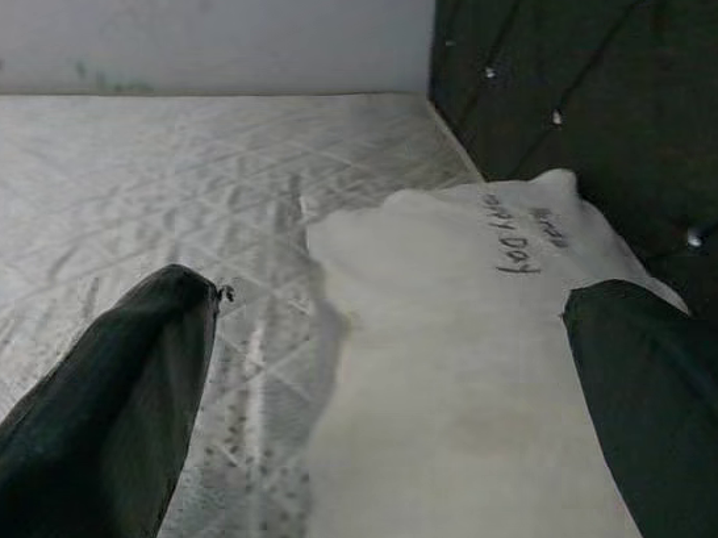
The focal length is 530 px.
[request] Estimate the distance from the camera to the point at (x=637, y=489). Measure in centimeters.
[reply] 8.2 centimetres
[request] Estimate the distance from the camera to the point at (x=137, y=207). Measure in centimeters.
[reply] 84.5 centimetres
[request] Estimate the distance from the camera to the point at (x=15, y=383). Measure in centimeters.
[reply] 53.5 centimetres
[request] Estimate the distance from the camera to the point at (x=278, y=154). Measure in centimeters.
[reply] 103.2 centimetres
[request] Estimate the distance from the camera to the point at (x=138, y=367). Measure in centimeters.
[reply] 6.6 centimetres
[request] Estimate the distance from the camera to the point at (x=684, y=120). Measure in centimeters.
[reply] 47.0 centimetres
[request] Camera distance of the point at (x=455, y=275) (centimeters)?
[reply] 43.4 centimetres
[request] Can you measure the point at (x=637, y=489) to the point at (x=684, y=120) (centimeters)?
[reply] 48.6 centimetres
